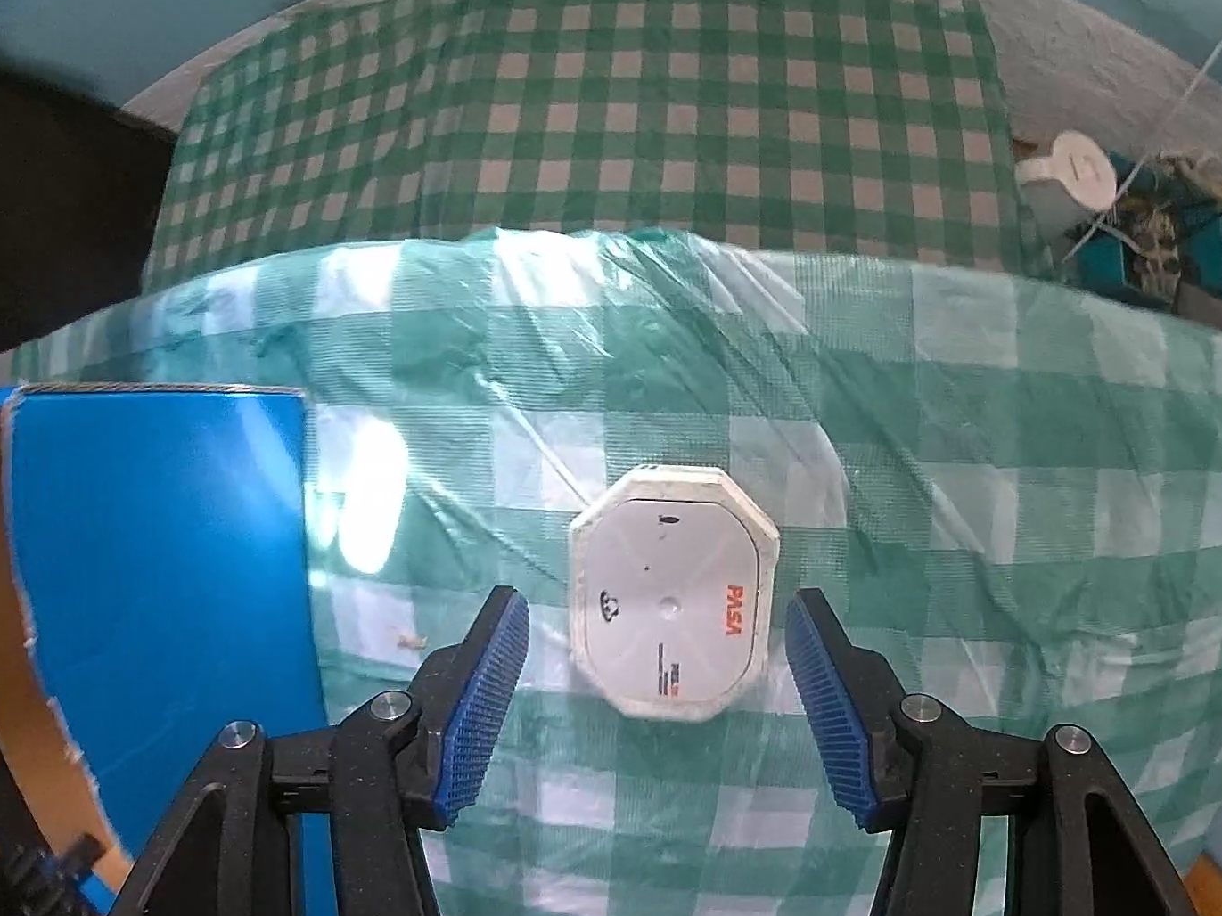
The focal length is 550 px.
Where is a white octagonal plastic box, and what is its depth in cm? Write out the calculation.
Position in the image: (673, 592)
Opposite edges: (570, 589), (773, 597)
Apparent span = sqrt((773 - 570)^2 + (597 - 589)^2) = 203 px
True span: about 5.1 cm
Distance = focal length * true span / apparent span = 550 * 5.1 / 203 = 13.8 cm
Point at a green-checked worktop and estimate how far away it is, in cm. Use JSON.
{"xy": [1037, 511], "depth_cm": 13.9}
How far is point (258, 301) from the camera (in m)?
0.16
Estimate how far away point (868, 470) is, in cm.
14.4
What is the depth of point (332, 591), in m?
0.17
